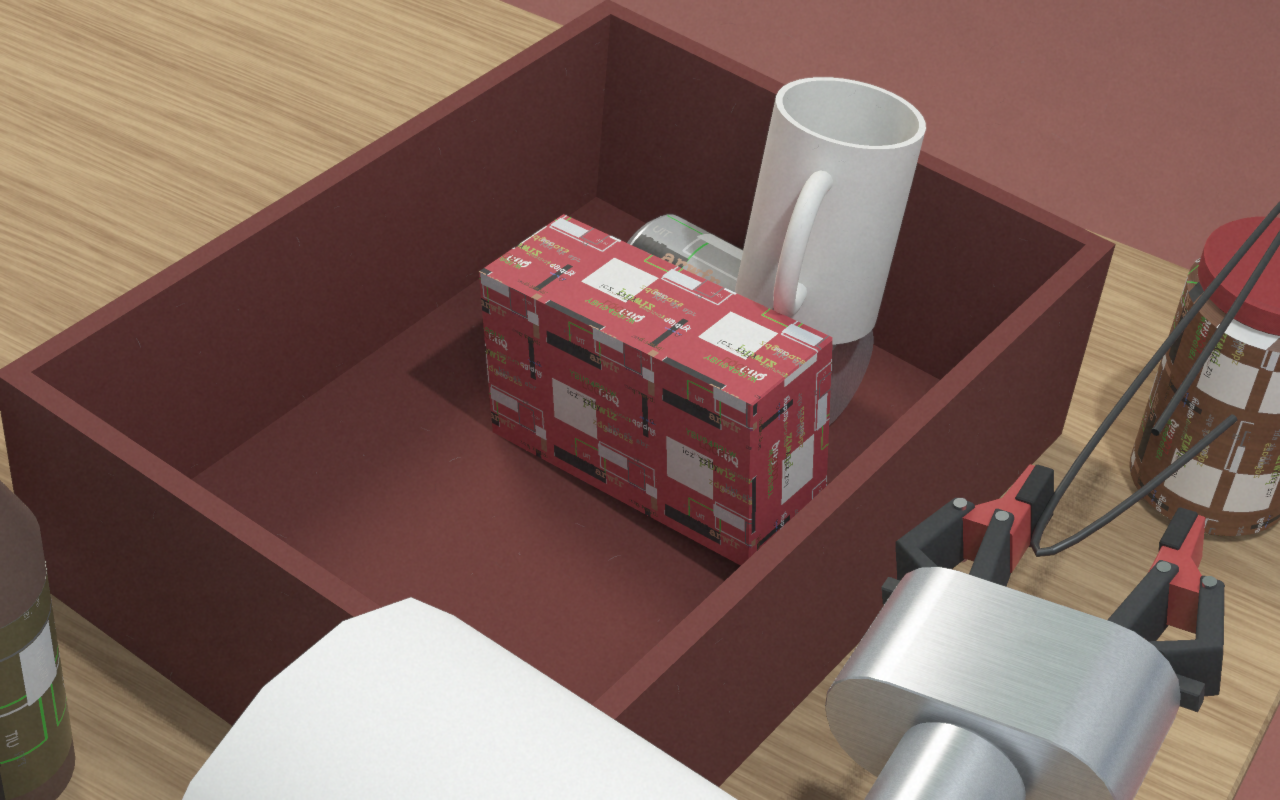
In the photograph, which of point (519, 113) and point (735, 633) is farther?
point (519, 113)

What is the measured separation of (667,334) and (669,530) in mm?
107

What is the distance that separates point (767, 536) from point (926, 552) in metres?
0.252

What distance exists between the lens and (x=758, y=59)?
8.076 feet

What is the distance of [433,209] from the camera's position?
105.5 cm

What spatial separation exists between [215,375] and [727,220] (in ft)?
0.971

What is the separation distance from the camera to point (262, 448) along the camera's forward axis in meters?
1.015

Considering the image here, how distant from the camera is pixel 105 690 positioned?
0.903 meters

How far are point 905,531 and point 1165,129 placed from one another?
63.01 inches

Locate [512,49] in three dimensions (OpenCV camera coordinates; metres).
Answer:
(-0.077, -0.211, 1.291)

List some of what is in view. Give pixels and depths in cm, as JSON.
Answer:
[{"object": "box", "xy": [657, 385], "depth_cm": 93.2}]

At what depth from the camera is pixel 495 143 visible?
1073 mm

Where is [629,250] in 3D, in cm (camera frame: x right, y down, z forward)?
(-0.5, -6.9, 98.6)

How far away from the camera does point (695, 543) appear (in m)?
0.990

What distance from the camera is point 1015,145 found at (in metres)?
2.372

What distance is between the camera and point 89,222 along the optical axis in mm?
1136

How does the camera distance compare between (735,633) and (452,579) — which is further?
(452,579)
